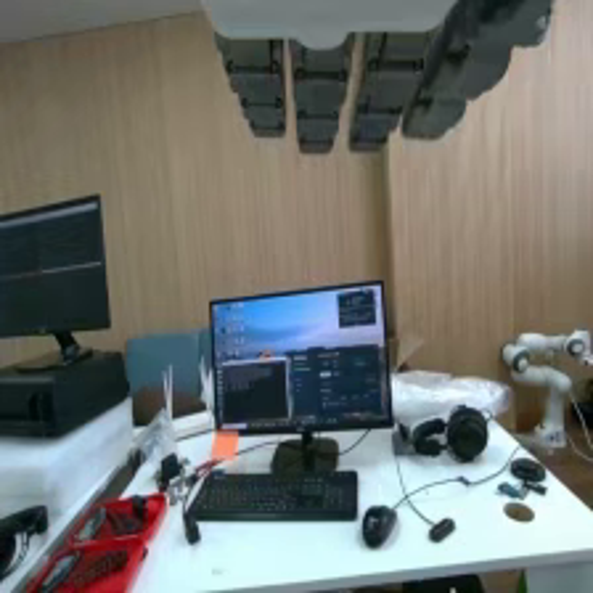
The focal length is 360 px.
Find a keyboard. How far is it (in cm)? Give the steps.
Pixel: (332, 496)
Opposite edges: (197, 496), (356, 496)
Size in the image = 356 - 197 = 159 px
Real size ≈ 42.8 cm
Distance = focal length * real size / size in the image = 360 * 42.8 / 159 = 96.9 cm
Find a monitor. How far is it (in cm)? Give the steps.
Pixel: (305, 364)
Opposite edges: (215, 380), (386, 366)
Size in the image = sqrt((386 - 215)^2 + (380 - 366)^2) = 172 px
Real size ≈ 52.5 cm
Distance = focal length * real size / size in the image = 360 * 52.5 / 172 = 109.9 cm
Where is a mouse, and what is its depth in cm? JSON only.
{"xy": [379, 522], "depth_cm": 79.3}
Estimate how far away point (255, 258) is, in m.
2.82
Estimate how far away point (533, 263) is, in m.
2.65
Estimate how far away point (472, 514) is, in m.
0.82
